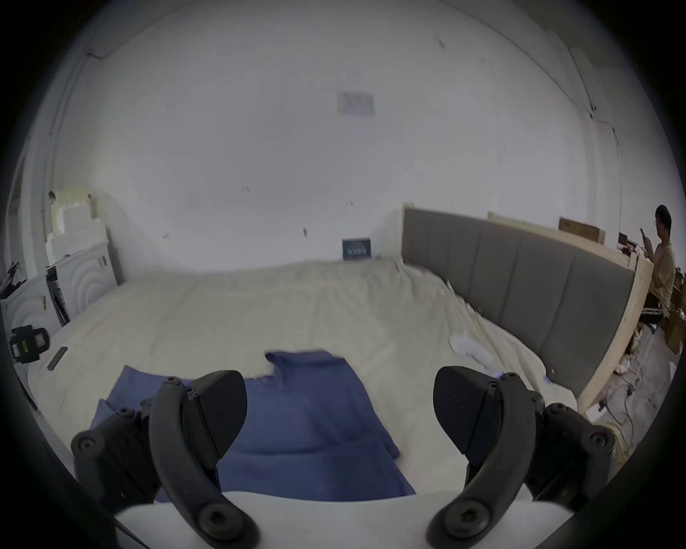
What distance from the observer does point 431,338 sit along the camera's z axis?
0.512 metres

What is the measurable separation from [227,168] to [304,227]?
0.611 metres

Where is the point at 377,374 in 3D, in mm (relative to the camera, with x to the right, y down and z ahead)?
(77, 225, 424)

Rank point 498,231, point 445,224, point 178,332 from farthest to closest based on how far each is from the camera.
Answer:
1. point 445,224
2. point 178,332
3. point 498,231

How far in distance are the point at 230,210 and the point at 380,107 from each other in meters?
1.152

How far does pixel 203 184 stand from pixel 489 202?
217.1 centimetres

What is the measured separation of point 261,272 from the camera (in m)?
1.107

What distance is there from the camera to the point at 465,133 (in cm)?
116.0

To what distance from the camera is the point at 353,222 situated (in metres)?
1.236

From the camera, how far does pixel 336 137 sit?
3.414 ft

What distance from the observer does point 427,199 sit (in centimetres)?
128.6

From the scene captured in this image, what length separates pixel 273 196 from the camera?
42.82 inches

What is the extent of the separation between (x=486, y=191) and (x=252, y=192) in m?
1.801

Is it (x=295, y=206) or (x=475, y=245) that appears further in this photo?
(x=295, y=206)

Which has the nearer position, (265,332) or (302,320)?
(265,332)

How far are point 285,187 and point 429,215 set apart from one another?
2.637 ft

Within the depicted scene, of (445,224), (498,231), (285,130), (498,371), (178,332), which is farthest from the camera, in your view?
(285,130)

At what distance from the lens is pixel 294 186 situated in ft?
3.585

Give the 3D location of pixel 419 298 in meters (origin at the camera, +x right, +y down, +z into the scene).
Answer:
(0.281, 0.087, 0.716)

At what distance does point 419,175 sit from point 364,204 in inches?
17.98

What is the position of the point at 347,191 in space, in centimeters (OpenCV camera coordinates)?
(2.3, -50.8, 116.6)

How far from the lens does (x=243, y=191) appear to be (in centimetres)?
103.5

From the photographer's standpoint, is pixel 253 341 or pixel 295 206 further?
pixel 295 206
